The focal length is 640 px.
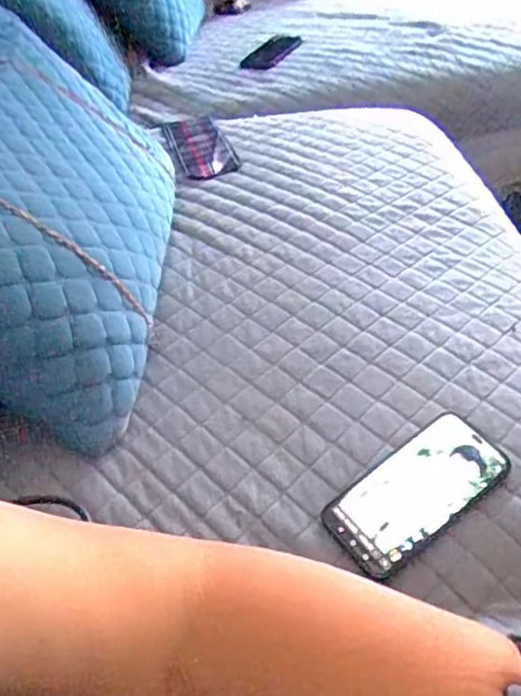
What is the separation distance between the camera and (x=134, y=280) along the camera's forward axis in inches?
26.70

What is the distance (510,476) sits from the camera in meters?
0.543

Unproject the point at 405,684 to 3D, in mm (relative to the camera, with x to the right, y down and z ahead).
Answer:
(53, 122, 231)

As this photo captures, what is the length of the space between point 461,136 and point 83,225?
96.8 cm

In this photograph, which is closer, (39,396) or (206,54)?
(39,396)

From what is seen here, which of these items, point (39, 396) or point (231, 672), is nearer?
point (231, 672)

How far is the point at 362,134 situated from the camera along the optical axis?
1079mm

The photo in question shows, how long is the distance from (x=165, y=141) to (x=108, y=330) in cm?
60.4

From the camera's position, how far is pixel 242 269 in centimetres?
77.9

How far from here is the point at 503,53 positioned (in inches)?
52.46

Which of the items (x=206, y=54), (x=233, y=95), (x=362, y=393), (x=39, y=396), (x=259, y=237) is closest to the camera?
(x=39, y=396)

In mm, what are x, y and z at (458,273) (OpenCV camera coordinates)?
(236, -89, 768)

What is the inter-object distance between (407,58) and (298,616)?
1.371 metres

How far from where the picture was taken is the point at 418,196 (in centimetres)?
89.0

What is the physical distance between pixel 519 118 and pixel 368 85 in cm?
31.9

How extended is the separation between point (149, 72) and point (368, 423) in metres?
0.994

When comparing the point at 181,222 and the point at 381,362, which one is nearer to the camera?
the point at 381,362

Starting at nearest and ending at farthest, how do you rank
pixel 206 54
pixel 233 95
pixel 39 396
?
pixel 39 396, pixel 233 95, pixel 206 54

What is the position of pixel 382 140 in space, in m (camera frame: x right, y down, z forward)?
(0.200, -0.339, 1.055)

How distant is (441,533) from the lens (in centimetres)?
52.1

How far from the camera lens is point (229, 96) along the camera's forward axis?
129.6 cm

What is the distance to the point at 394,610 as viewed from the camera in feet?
0.815

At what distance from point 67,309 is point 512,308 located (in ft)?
1.567
